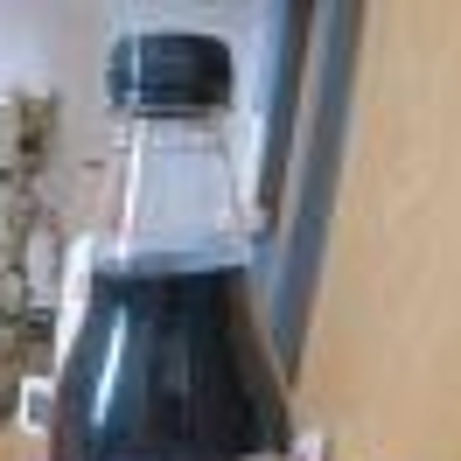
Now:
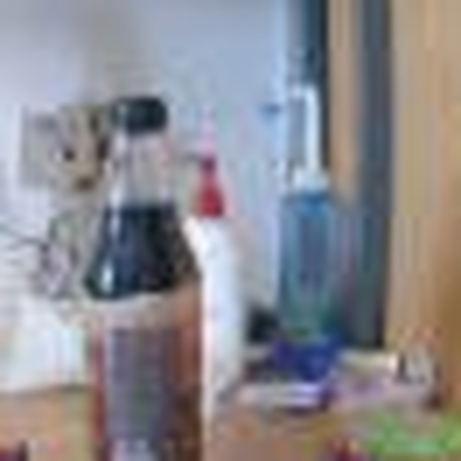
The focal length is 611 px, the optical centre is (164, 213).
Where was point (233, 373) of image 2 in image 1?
hidden
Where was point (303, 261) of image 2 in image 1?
hidden
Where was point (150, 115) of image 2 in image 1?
moved
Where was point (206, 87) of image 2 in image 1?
hidden
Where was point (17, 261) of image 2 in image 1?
out of view
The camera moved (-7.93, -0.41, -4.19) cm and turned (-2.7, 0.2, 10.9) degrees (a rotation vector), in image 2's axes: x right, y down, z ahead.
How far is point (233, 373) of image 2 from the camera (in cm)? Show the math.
In image 1: hidden, so can't triangulate
Depth ≈ 51.3 cm
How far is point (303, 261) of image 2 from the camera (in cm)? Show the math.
In image 1: hidden, so can't triangulate
Depth ≈ 59.9 cm
